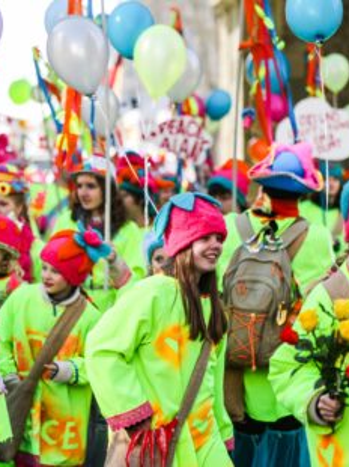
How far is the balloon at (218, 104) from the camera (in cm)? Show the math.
Edge pixels: (218, 88), (218, 120)
Actual size ≈ 31.1 cm
Apparent size = 120 − 88 = 32 px
Focal length ≈ 1520 px
Depth = focal length × actual size ÷ apparent size = 1520 × 31.1 ÷ 32 = 1477.2 cm
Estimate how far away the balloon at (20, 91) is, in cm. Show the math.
Edge pixels: (20, 78), (20, 105)
Actual size ≈ 28.9 cm
Apparent size = 105 − 78 = 27 px
Depth = focal length × actual size ÷ apparent size = 1520 × 28.9 ÷ 27 = 1627.0 cm
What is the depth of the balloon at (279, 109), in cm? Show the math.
Edge pixels: (276, 93), (276, 122)
Actual size ≈ 22.4 cm
Apparent size = 122 − 93 = 29 px
Depth = focal length × actual size ÷ apparent size = 1520 × 22.4 ÷ 29 = 1174.1 cm
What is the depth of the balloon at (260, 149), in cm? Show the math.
Edge pixels: (254, 138), (254, 163)
Actual size ≈ 21.4 cm
Apparent size = 163 − 138 = 25 px
Depth = focal length × actual size ÷ apparent size = 1520 × 21.4 ÷ 25 = 1301.1 cm
